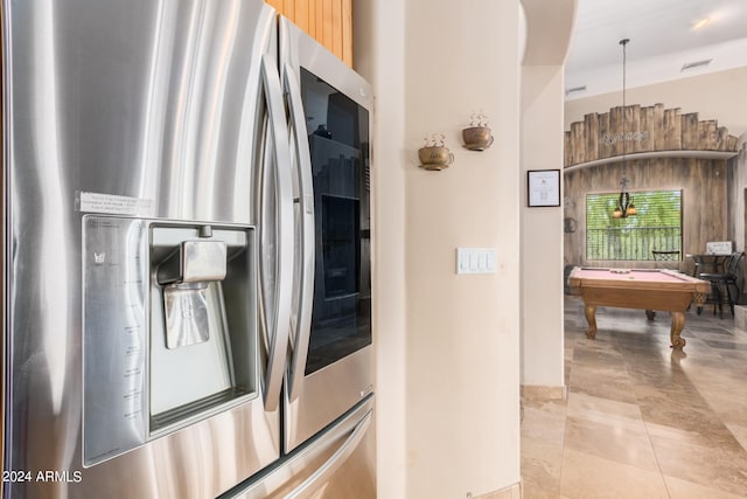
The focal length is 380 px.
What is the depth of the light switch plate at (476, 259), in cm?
174.7
